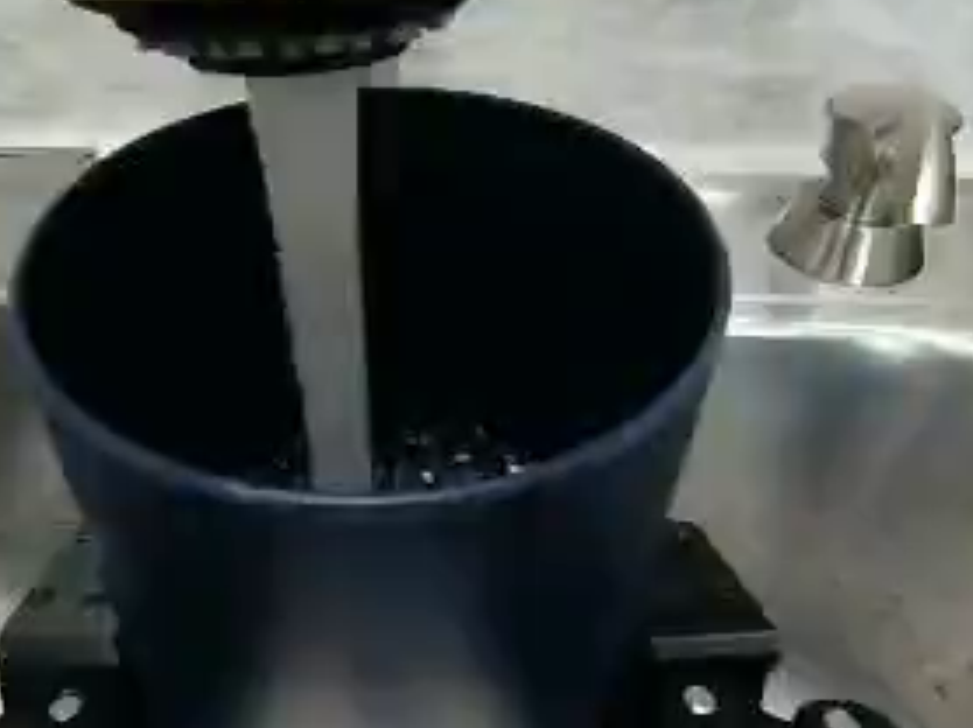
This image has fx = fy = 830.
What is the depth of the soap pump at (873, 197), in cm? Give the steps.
Physical size ≈ 7.0 cm
Opposite edges: (834, 285), (921, 90)
Apparent size = √((921 - 834)² + (285 - 90)²) = 214 px
Depth = focal length × physical size / apparent size = 830 × 7.0 / 214 = 27.1 cm
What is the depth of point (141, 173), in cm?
10.9
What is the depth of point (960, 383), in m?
0.273
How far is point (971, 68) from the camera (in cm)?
34.3
